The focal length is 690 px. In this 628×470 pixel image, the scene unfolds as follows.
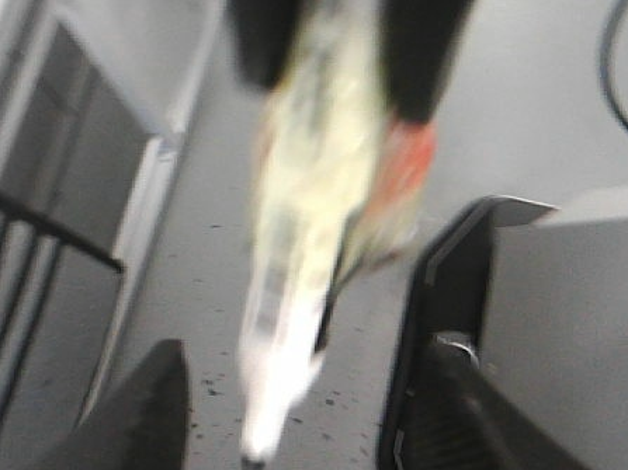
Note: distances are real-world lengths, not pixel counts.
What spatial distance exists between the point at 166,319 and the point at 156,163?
44.8cm

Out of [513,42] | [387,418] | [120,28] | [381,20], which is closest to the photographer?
[381,20]

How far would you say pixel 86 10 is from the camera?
17.70 inches

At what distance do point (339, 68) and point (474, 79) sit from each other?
45.85 inches

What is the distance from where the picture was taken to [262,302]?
10.3cm

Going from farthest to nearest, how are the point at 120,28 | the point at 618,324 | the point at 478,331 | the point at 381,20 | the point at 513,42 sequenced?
1. the point at 513,42
2. the point at 478,331
3. the point at 618,324
4. the point at 120,28
5. the point at 381,20

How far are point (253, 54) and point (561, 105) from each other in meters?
1.19

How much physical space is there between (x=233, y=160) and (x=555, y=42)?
597 mm

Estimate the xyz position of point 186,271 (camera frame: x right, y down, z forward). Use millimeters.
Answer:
(-205, 58, 1110)

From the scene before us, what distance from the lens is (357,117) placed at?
0.292 ft

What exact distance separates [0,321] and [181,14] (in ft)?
1.15

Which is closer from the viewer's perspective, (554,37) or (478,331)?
(478,331)

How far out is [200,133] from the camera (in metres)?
1.17

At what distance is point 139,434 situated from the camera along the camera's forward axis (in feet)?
0.28

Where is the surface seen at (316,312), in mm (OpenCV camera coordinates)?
(0, 11, 101)

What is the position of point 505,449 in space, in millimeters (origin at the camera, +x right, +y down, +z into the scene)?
(22, 25, 83)

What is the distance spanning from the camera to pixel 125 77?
54.9cm

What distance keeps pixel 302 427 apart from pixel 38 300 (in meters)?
0.64

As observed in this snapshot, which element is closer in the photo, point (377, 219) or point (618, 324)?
point (377, 219)

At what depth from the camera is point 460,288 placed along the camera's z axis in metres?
0.95

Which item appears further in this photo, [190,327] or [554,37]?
[554,37]

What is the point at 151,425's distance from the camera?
9.1cm

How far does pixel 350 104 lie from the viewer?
8.8cm
